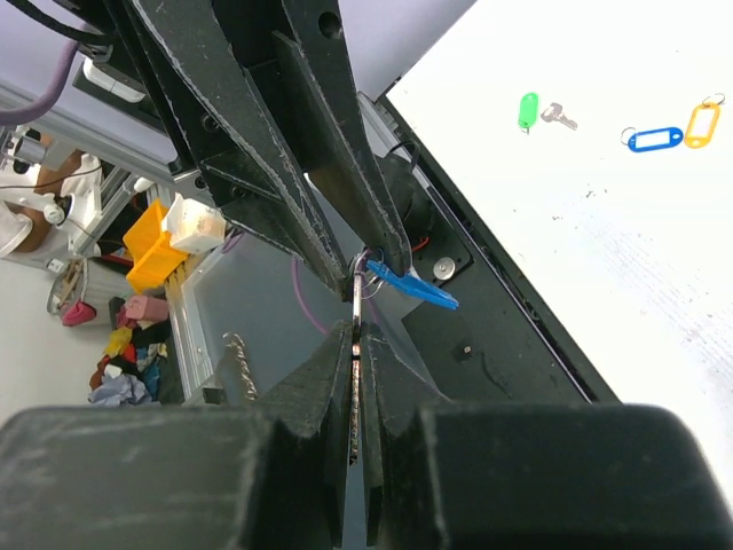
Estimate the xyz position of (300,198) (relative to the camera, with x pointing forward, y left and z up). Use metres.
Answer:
(0.138, 0.019, 0.023)

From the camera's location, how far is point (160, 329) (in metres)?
2.45

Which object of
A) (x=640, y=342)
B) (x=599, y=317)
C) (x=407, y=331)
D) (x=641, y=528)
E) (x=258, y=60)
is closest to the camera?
(x=641, y=528)

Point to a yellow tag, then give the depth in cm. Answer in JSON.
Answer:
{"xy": [701, 118], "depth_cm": 44.5}

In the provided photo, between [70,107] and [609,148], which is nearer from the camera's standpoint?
[609,148]

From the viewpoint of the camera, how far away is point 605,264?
1.521ft

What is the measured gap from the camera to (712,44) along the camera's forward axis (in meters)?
0.46

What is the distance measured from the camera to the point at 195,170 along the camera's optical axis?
0.18 m

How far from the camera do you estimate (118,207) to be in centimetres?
124.8

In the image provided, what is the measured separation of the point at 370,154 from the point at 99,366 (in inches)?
104.30

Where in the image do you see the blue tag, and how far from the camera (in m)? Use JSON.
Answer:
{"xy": [415, 288], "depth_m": 0.167}

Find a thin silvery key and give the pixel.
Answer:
(356,301)

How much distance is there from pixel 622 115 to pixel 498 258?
20.5 cm

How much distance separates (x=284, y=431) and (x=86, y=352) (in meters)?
2.86

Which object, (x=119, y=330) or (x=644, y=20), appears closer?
(x=644, y=20)

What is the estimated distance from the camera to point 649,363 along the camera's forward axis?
416 mm

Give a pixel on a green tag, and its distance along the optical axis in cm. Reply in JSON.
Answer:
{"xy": [527, 110], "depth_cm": 56.7}

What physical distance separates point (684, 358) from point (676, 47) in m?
0.33

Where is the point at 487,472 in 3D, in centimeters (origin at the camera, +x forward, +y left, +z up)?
(3.1, -0.9, -1.4)

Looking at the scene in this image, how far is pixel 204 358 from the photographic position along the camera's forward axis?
83.3 centimetres

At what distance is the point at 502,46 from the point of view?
618 millimetres
